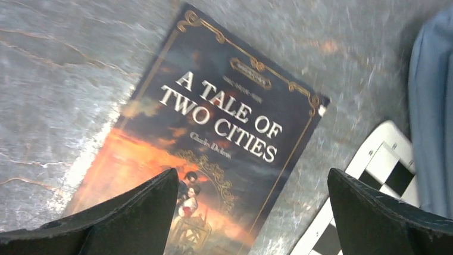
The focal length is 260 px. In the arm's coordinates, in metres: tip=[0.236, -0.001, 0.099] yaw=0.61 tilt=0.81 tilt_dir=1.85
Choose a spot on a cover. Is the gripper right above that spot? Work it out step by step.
Cover: at (219, 118)
Where the gripper would land: (226, 156)
Offset right in the picture ≈ -0.004 m
Offset up in the picture ≈ 0.031 m
Picture right, in the arm's axes = (cos(yaw), sin(yaw)) = (cos(0.61), sin(0.61)) = (0.820, 0.573)
Picture up, in the arm's axes = (-sin(yaw), cos(yaw)) = (-0.573, 0.820)
Move = offset right × picture right + offset up × picture up = -0.004 × (0.820, 0.573) + 0.031 × (-0.573, 0.820) = (-0.021, 0.023) m
Target = tip + move = (0.236, -0.001) + (-0.021, 0.023) = (0.215, 0.022) m
Distance to move = √((-0.021)² + 0.023²) = 0.031 m
Lined up (within 0.02 m)? 0.031 ≥ 0.02, so no
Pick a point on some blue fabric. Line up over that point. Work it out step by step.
Blue fabric: at (442, 46)
Where the gripper would land: (226, 156)
Offset right in the picture ≈ 0.240 m
Offset up in the picture ≈ 0.107 m
Picture right, in the arm's axes = (cos(yaw), sin(yaw)) = (cos(0.61), sin(0.61)) = (0.820, 0.573)
Picture up, in the arm's axes = (-sin(yaw), cos(yaw)) = (-0.573, 0.820)
Move = offset right × picture right + offset up × picture up = 0.240 × (0.820, 0.573) + 0.107 × (-0.573, 0.820) = (0.135, 0.225) m
Target = tip + move = (0.236, -0.001) + (0.135, 0.225) = (0.371, 0.224) m
Distance to move = √(0.135² + 0.225²) = 0.262 m
Lined up to begin with (within 0.02 m)? 0.262 ≥ 0.02, so no
